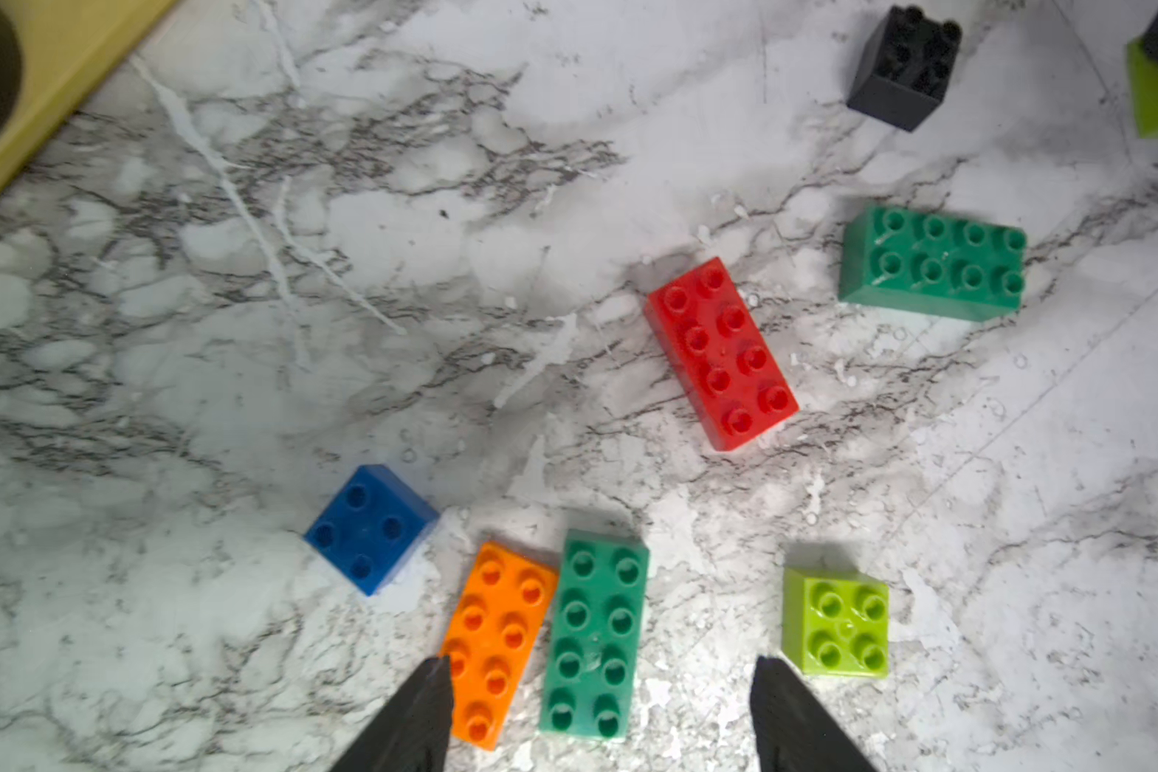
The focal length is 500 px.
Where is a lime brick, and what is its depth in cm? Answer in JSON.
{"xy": [836, 606], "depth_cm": 17.6}
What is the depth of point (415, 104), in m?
0.198
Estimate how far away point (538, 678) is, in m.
0.187
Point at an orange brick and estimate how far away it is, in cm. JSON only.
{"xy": [501, 612], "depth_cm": 18.0}
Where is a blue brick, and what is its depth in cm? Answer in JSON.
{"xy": [378, 519], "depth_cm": 17.0}
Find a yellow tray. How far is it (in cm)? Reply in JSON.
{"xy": [83, 0], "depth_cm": 19.2}
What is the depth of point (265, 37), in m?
0.196
